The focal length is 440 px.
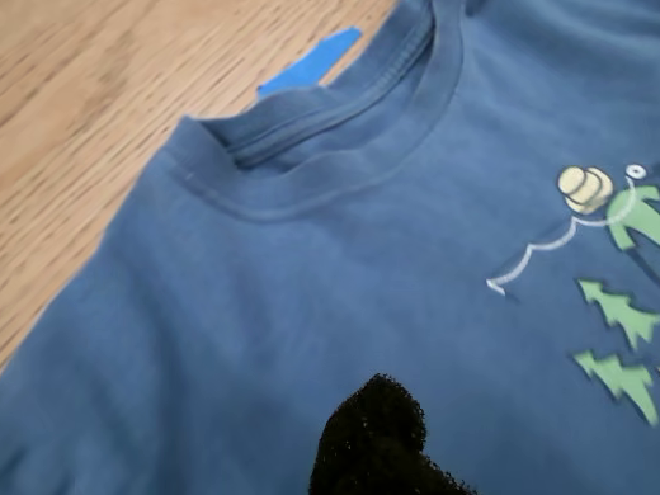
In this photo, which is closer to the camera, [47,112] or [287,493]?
[287,493]

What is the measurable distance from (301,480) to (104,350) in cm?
7.8

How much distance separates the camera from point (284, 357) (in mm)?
155

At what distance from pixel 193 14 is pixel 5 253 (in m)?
0.146

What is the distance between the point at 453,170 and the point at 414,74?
5.4 centimetres

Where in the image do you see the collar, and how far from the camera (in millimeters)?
(319, 151), 189 millimeters

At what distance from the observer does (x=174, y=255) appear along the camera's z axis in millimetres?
164

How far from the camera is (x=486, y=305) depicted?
16.3 centimetres

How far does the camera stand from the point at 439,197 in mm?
180

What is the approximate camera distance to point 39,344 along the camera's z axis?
0.478ft

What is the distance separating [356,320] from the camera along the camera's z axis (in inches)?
6.34

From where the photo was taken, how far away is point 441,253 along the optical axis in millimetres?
171

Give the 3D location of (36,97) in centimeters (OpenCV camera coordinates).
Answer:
(-14.0, -7.2, 20.4)

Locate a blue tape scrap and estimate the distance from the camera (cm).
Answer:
[309, 62], 21.0 cm

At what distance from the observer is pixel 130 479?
0.438 ft

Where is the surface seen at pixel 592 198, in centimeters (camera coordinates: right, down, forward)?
(10.4, -2.0, 17.9)

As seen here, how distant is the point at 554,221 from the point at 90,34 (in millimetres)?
235

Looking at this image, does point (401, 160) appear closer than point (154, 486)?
No

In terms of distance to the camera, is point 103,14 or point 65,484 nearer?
point 65,484
